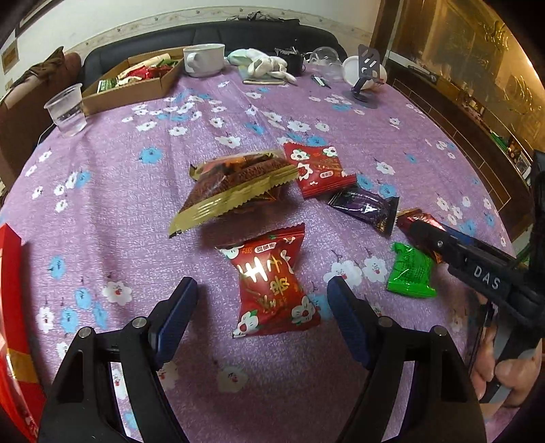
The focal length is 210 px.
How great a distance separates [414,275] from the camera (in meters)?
0.125

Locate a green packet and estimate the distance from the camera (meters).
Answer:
(412, 271), 0.127 meters

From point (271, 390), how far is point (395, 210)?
6.65 inches

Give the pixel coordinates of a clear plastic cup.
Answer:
[66,111]

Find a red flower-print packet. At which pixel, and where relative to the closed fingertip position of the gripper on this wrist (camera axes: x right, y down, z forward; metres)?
(273, 286), offset (0.006, -0.003, -0.027)

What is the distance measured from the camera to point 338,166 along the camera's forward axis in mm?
172

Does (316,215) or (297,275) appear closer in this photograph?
(297,275)

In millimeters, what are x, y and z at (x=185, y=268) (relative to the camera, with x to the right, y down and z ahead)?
(-49, 29, 128)

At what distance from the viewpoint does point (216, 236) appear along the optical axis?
144 mm

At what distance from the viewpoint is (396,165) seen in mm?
222

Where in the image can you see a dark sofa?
(211, 34)

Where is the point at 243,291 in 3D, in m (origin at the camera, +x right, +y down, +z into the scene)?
(-0.010, 0.037, 0.111)

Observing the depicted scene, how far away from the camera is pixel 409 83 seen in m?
0.762

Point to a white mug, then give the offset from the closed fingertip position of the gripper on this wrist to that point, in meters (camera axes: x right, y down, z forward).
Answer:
(203, 60), offset (-0.107, -0.337, 0.161)

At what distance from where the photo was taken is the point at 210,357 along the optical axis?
3.92 inches

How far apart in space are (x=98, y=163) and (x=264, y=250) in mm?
206

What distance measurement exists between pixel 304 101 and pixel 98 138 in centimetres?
30.5

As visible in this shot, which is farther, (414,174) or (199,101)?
(199,101)

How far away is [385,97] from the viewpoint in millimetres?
377

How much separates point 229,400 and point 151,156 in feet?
0.696

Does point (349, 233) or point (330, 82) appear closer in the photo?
point (349, 233)

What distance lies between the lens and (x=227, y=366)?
9.8cm
